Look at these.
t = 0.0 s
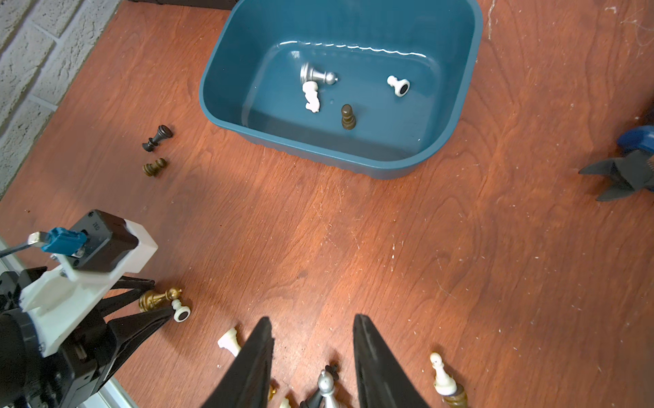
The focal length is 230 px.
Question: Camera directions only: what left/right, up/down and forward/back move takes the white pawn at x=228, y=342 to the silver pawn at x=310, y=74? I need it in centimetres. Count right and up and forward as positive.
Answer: (7.9, 26.6, 3.8)

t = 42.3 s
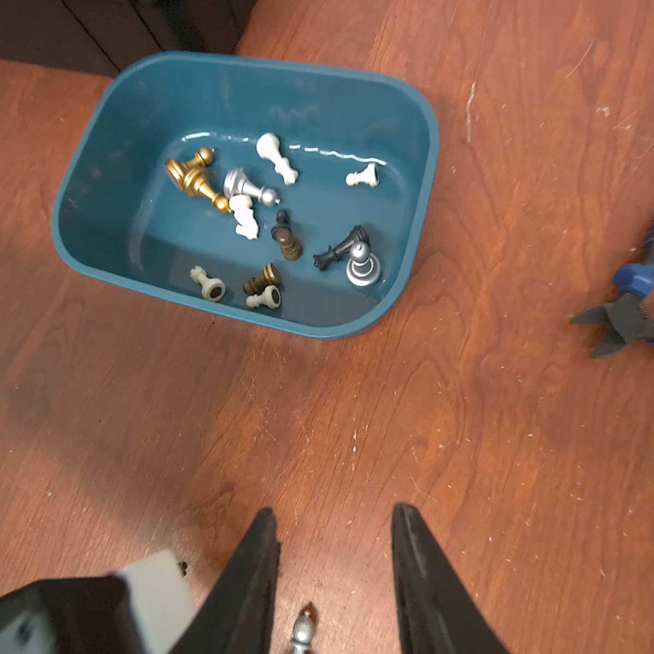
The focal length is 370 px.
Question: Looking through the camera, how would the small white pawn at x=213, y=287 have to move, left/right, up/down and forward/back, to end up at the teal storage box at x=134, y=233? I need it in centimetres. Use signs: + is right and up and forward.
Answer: (-7.5, 4.5, 2.6)

